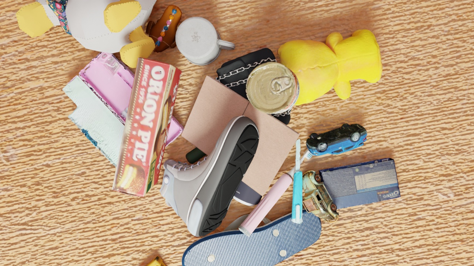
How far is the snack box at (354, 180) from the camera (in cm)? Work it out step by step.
Edge pixels: (326, 189), (396, 176)
Physical span ~ 14.6 cm
Apparent span = sqrt((396 - 326)**2 + (189 - 176)**2) = 71 px
Focal length ~ 340 px
Depth = focal length * physical span / apparent span = 340 * 14.6 / 71 = 69.9 cm
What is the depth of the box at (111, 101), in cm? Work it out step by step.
Edge pixels: (89, 62), (167, 145)
Physical span ~ 23.5 cm
Apparent span = sqrt((167 - 89)**2 + (145 - 62)**2) = 114 px
Depth = focal length * physical span / apparent span = 340 * 23.5 / 114 = 70.1 cm
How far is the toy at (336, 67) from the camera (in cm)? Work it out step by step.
Edge pixels: (280, 62), (377, 43)
Physical span ~ 19.2 cm
Apparent span = sqrt((377 - 280)**2 + (62 - 43)**2) = 99 px
Depth = focal length * physical span / apparent span = 340 * 19.2 / 99 = 65.9 cm
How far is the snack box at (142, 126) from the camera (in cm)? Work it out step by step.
Edge pixels: (160, 61), (133, 195)
Physical span ~ 25.2 cm
Apparent span = sqrt((160 - 133)**2 + (195 - 61)**2) = 137 px
Depth = focal length * physical span / apparent span = 340 * 25.2 / 137 = 62.5 cm
